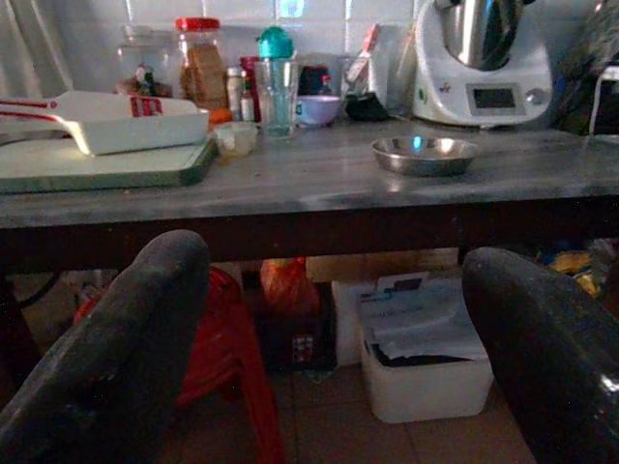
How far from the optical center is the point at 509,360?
8.1 cm

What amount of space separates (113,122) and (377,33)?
72.9cm

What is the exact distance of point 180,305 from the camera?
0.259ft

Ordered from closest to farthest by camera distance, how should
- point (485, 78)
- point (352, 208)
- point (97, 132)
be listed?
point (352, 208) < point (97, 132) < point (485, 78)

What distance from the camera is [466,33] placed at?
2.795 ft

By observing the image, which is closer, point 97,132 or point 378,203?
point 378,203

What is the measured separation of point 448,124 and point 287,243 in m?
0.570

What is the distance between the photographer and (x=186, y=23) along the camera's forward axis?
2.925 ft

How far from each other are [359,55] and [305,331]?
76.9cm

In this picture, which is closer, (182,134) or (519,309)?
(519,309)

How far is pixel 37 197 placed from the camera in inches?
18.75

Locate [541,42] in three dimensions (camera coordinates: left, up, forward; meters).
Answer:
(-0.527, 0.433, 0.888)

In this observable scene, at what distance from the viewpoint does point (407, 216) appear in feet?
1.617

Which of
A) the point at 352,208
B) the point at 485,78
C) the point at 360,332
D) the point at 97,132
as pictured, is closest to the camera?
the point at 352,208

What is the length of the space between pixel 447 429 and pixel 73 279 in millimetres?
1004

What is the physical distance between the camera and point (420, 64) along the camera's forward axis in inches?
34.42

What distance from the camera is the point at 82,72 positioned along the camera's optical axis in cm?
100.1

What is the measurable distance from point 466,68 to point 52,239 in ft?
2.803

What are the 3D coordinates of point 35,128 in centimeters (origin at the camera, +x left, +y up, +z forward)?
(40.5, 15.1, 56.9)

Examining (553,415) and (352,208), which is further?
(352,208)

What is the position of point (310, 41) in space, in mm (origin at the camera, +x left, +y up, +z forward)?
(2, 505, 1035)

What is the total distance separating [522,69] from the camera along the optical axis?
2.841 ft
